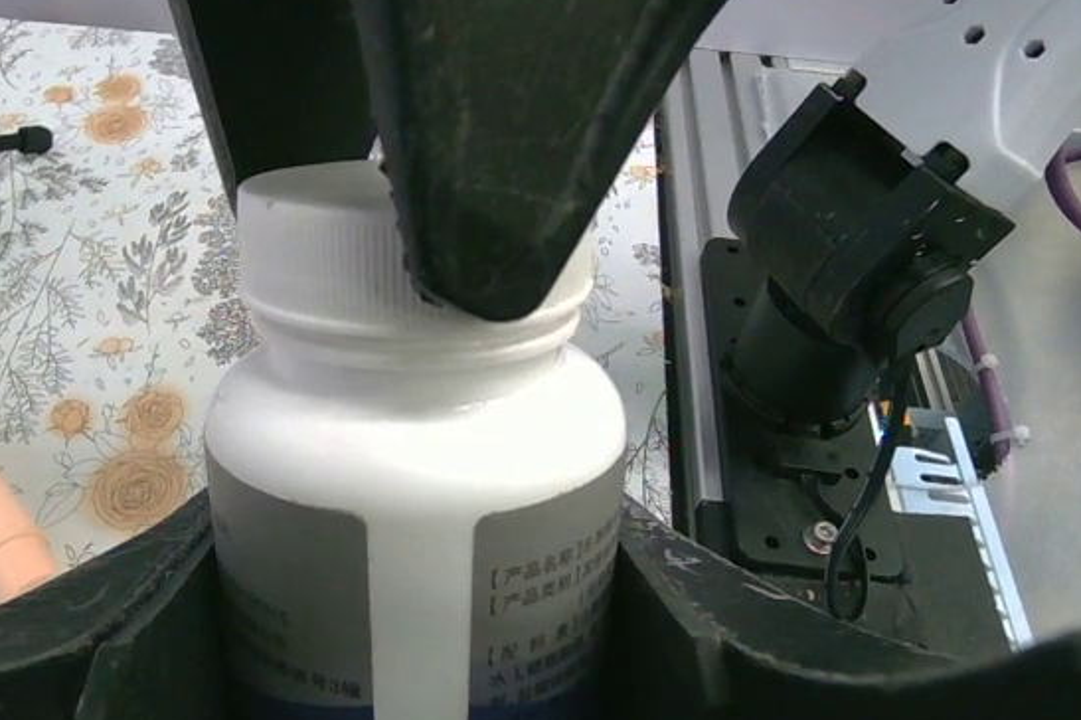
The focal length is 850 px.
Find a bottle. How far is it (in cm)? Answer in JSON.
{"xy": [415, 436], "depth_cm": 8.1}
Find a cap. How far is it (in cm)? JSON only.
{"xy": [329, 289], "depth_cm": 7.9}
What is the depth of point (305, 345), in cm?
8.2
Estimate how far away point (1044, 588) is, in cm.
35.4
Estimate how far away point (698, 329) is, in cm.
44.0
